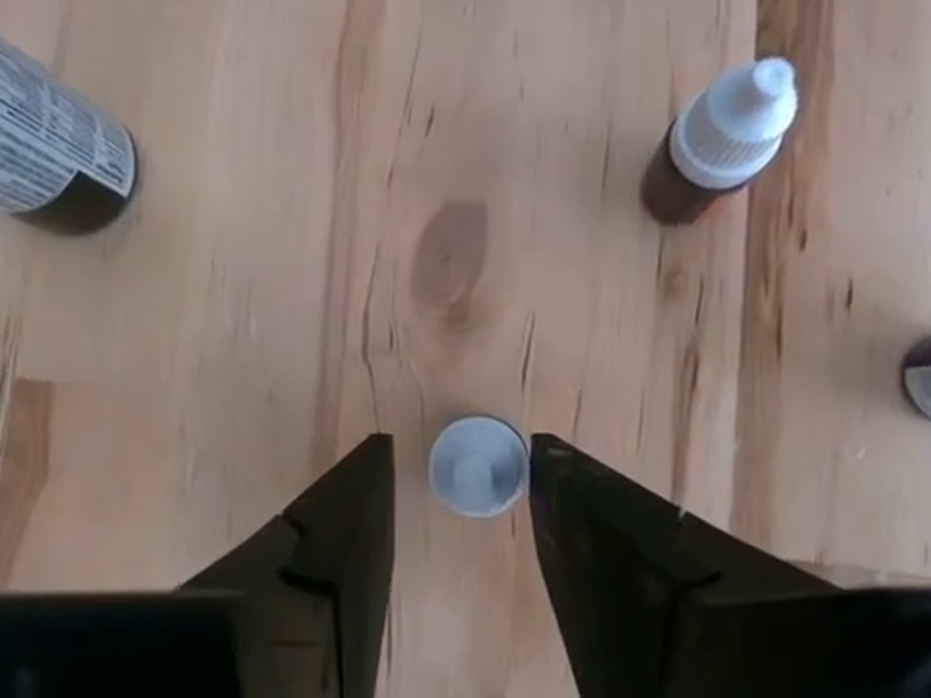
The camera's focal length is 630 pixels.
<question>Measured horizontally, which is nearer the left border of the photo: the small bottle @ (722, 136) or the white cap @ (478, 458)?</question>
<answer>The white cap.</answer>
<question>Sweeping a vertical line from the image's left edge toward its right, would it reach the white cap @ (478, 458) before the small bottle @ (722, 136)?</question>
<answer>Yes.</answer>
